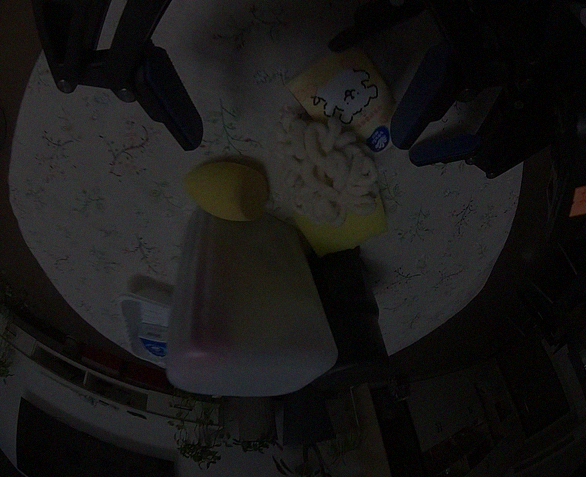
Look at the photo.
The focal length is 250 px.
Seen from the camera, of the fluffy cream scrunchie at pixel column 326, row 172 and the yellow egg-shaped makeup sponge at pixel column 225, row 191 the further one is the yellow egg-shaped makeup sponge.
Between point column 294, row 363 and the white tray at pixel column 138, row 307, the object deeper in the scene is the white tray at pixel column 138, row 307.
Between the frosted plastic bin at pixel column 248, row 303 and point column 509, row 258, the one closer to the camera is the frosted plastic bin at pixel column 248, row 303.
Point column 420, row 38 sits 0.116 m from the camera.
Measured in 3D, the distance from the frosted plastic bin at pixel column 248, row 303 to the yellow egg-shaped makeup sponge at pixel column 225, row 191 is 0.068 m.
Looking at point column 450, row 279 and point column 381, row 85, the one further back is point column 450, row 279.
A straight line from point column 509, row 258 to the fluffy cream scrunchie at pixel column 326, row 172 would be 1.750 m long.
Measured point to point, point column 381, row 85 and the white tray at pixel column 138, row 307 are 0.340 m apart.
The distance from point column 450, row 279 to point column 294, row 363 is 0.282 m.
